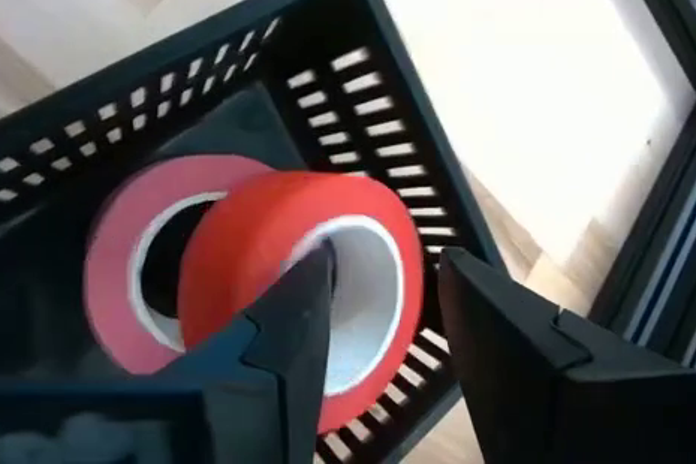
The straight-line distance between the gripper tips and the red tape roll at column 324, row 225 is 2.0 cm.
To center on the pink roll at column 135, row 277, the arm must translate left.
The axial distance from the jaws to the pink roll at column 135, row 277 is 0.6 cm.
